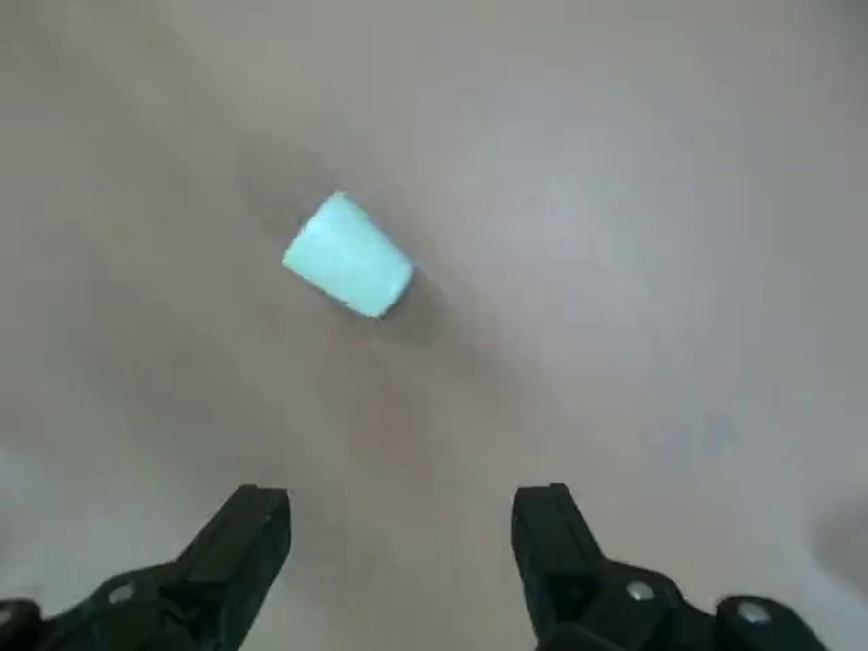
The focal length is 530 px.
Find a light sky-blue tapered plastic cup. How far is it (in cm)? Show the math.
Position in the image: (339, 251)
Endpoints: (306, 224), (402, 292)
Size in the image = sqrt((402 - 306)^2 + (292 - 224)^2) = 118 px
Physical size ≈ 8.7 cm
Distance from the camera = focal length * physical size / size in the image = 530 * 8.7 / 118 = 39.1 cm
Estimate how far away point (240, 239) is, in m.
0.457
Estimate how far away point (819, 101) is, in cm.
39.5
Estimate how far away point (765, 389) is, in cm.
43.6
